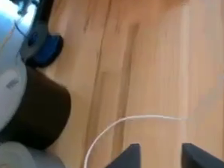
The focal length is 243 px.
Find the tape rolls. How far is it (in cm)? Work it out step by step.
Location: (21, 130)
Edges: (7, 141), (41, 73)
Size in the image = √((41 − 7)² + (141 − 73)²) = 76 px
Real size ≈ 9.6 cm
Distance = focal length × real size / size in the image = 243 × 9.6 / 76 = 30.7 cm
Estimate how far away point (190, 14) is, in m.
0.290
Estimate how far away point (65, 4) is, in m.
0.456
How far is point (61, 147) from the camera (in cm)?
32.6
